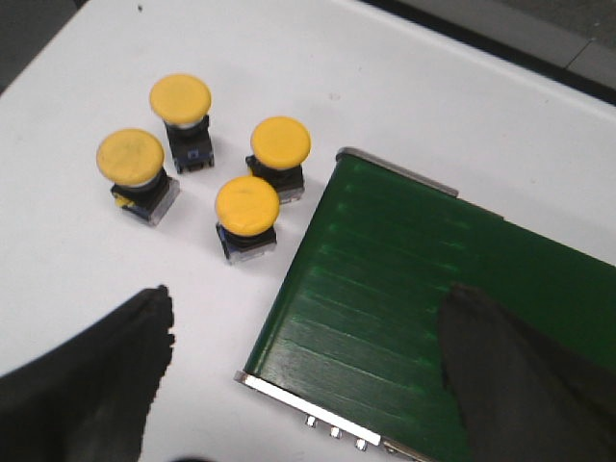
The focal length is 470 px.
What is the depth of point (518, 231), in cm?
30.2
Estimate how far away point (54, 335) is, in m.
0.308
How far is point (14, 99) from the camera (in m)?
0.372
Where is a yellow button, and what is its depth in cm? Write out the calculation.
Position in the image: (246, 201)
Opposite edges: (216, 206), (278, 206)
Apparent size = 278 - 216 = 62 px
Real size ≈ 3.7 cm
Distance = focal length × real size / apparent size = 470 × 3.7 / 62 = 28.0 cm
